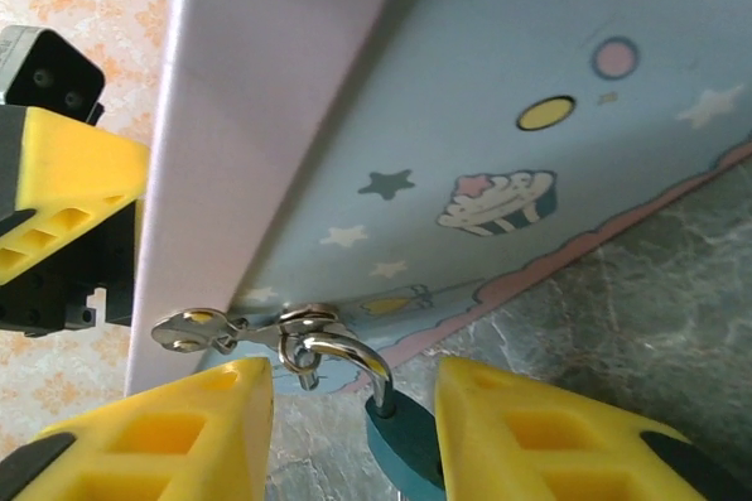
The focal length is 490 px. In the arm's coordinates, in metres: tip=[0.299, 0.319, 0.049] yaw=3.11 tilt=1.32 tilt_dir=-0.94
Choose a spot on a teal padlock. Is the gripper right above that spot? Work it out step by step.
Teal padlock: pixel (400, 428)
Where the gripper would land: (359, 379)
Gap right in the image ~ -0.012 m (as if seen from straight overhead; perspective puts the point's pixel right of the landing spot)
Gap up in the image ~ -0.009 m
Image right, in the arm's axes = (cos(yaw), sin(yaw)) = (cos(3.11), sin(3.11)) = (-1.000, 0.032)
Image up, in the arm's axes = (-sin(yaw), cos(yaw)) = (-0.032, -1.000)
Move = gap right * image right + gap up * image up = -0.012 * (-1.000, 0.032) + (-0.009) * (-0.032, -1.000) = (0.012, 0.009) m
Goal = tip + move = (0.299, 0.319) + (0.012, 0.009) = (0.311, 0.328) m
Distance to move = sqrt(0.012**2 + 0.009**2) = 0.015 m
Lined up (within 0.02 m)? 0.015 < 0.02, so yes
